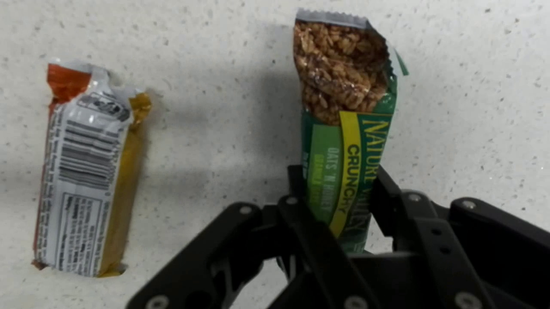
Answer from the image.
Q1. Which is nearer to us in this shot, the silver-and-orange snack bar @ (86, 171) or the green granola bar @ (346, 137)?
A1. The green granola bar

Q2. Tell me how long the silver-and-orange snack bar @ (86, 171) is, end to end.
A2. Approx. 116 millimetres

